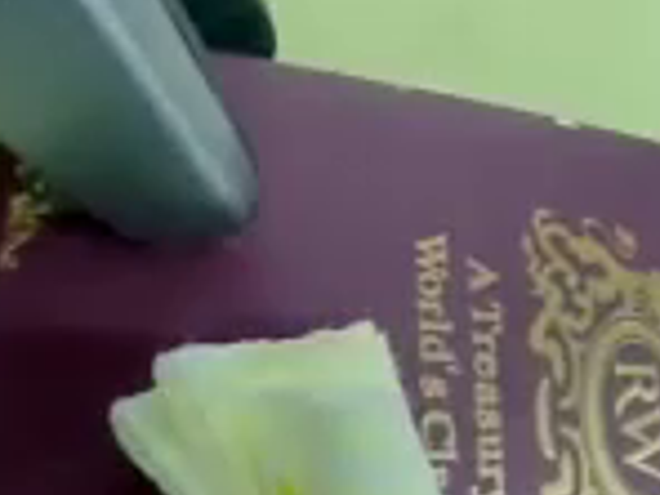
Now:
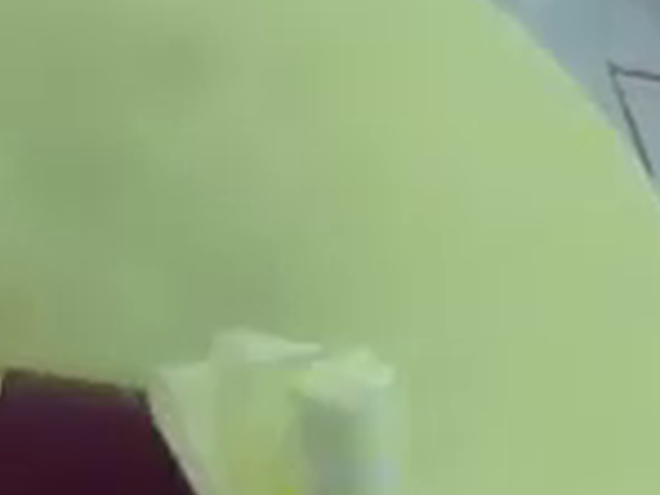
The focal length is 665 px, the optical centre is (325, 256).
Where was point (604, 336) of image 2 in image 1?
out of view
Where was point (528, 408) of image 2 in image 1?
out of view
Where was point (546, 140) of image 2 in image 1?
out of view
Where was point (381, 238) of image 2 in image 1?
out of view
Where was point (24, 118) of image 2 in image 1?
out of view
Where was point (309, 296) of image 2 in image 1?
out of view
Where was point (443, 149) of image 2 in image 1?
out of view
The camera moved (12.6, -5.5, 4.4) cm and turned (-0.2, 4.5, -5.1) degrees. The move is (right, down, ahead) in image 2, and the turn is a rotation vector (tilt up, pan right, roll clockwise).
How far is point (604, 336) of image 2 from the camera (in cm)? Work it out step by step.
Match in image 1: out of view, so can't triangulate
Depth: about 25.8 cm
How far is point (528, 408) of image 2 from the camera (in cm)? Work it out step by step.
Match in image 1: out of view, so can't triangulate
Depth: about 23.3 cm
